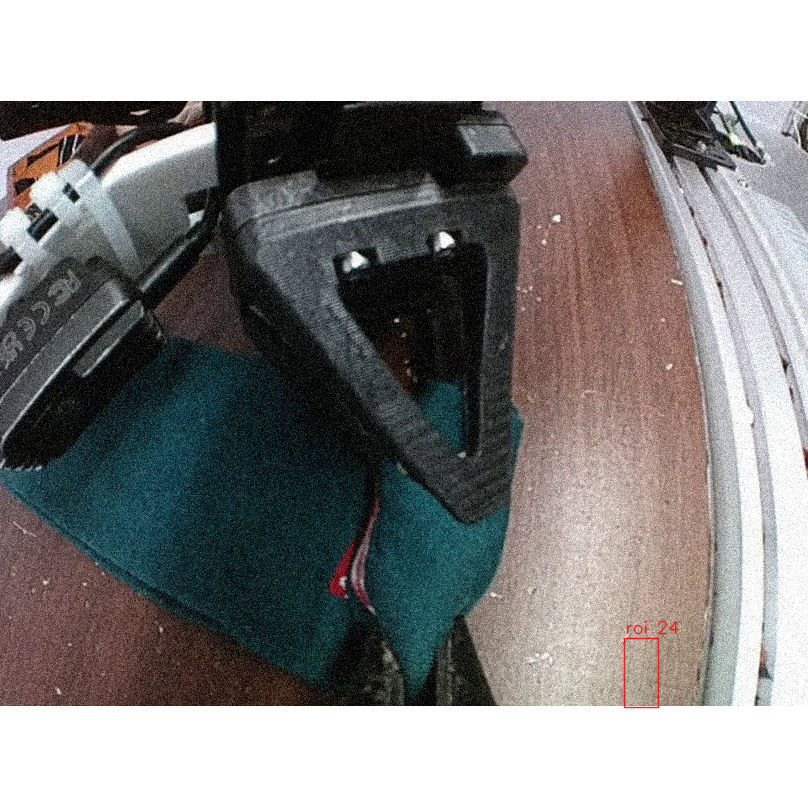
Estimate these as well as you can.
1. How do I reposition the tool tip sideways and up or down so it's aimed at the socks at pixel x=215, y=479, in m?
Needs 0.064 meters to the left and 0.017 meters up to point at the socks at pixel x=215, y=479.
